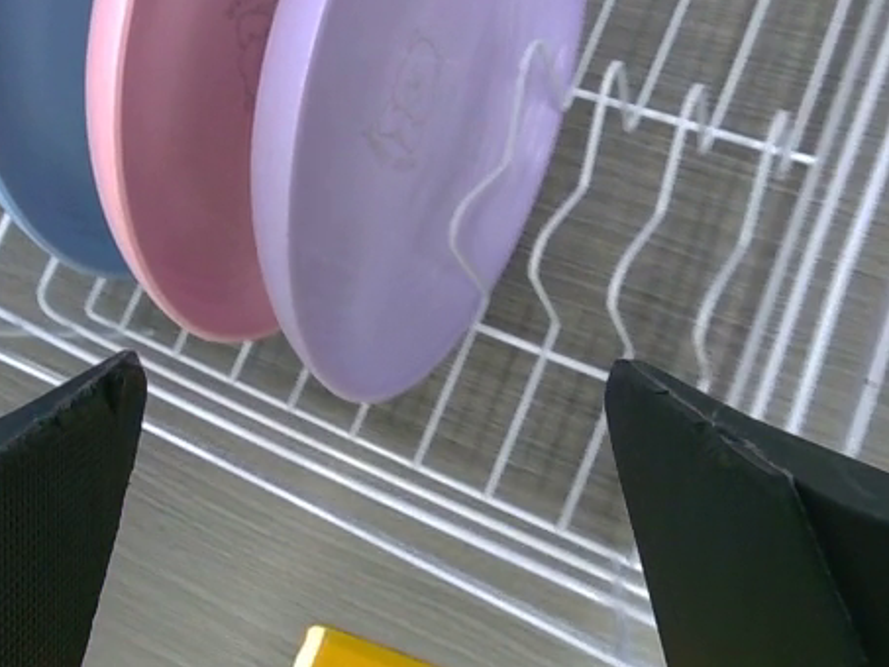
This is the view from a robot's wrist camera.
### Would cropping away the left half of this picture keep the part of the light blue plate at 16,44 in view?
no

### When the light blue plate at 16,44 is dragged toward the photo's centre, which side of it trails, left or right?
left

